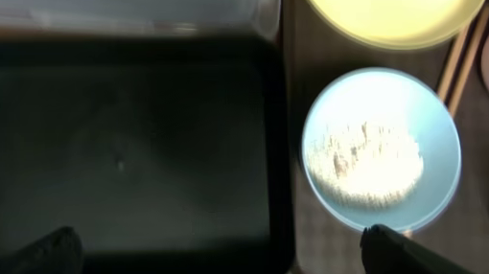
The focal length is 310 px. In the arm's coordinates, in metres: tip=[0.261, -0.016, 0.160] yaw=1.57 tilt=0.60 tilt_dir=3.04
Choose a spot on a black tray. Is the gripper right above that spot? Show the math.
Black tray: at (112, 137)
Going straight down, the gripper lands at: (204, 200)
Offset right in the picture: about -0.078 m
Offset up in the picture: about 0.052 m
Picture right, in the arm's axes = (cos(yaw), sin(yaw)) = (cos(1.57), sin(1.57)) = (0.001, 1.000)
Picture up, in the arm's axes = (-sin(yaw), cos(yaw)) = (-1.000, 0.001)
Move = offset right * picture right + offset up * picture up = -0.078 * (0.001, 1.000) + 0.052 * (-1.000, 0.001) = (-0.052, -0.078) m
Target = tip + move = (0.261, -0.016) + (-0.052, -0.078) = (0.209, -0.094) m
Length of the move = sqrt((-0.052)^2 + (-0.078)^2) = 0.094 m
Lined up (within 0.02 m)? 0.094 >= 0.02, so no
